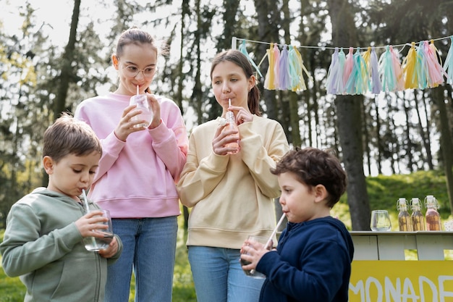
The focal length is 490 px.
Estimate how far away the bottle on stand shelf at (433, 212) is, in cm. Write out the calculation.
Edge pixels: (431, 195), (434, 230)
True size ≈ 26.4 cm
Size in the image = √((434 - 431)² + (230 - 195)²) = 35 px
Distance = focal length × true size / size in the image = 490 × 26.4 / 35 = 369.6 cm
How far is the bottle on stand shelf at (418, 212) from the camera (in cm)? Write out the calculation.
Edge pixels: (415, 197), (418, 230)
True size ≈ 25.4 cm
Size in the image = √((418 - 415)² + (230 - 197)²) = 33 px
Distance = focal length × true size / size in the image = 490 × 25.4 / 33 = 377.2 cm
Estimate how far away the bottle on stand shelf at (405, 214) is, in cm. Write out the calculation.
Edge pixels: (402, 197), (405, 231)
True size ≈ 26.1 cm
Size in the image = √((405 - 402)² + (231 - 197)²) = 34 px
Distance = focal length × true size / size in the image = 490 × 26.1 / 34 = 376.1 cm
